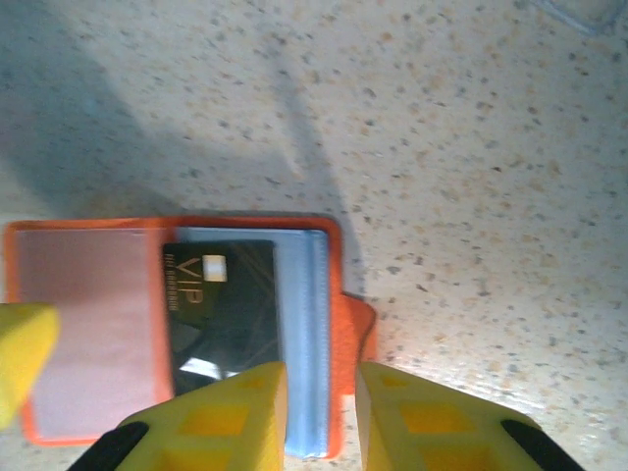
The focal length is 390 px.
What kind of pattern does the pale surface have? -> Brown and grey speckles
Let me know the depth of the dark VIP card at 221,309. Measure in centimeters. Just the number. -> 16.2
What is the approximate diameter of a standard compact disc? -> About 12 centimetres
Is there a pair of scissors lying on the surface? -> No, there is no pair of scissors in view.
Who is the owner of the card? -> The photo cannot show that.
